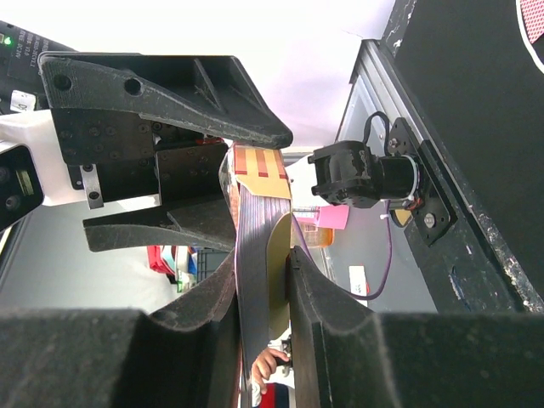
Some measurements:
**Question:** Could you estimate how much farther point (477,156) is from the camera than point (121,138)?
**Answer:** about 17.4 cm

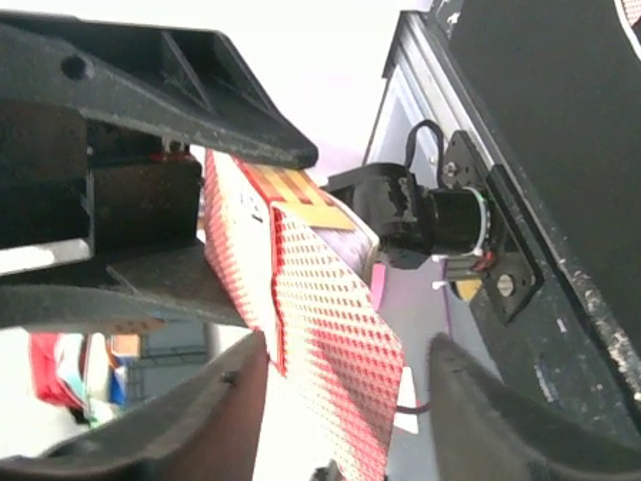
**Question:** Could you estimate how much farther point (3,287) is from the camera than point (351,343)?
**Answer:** about 8.4 cm

